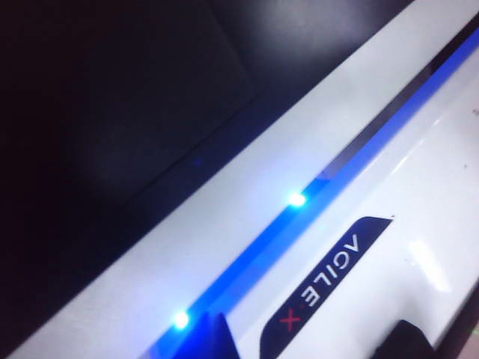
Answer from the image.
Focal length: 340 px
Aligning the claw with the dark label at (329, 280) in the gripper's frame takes 0.069 m right and 0.104 m down.
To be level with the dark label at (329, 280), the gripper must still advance 0.117 m.
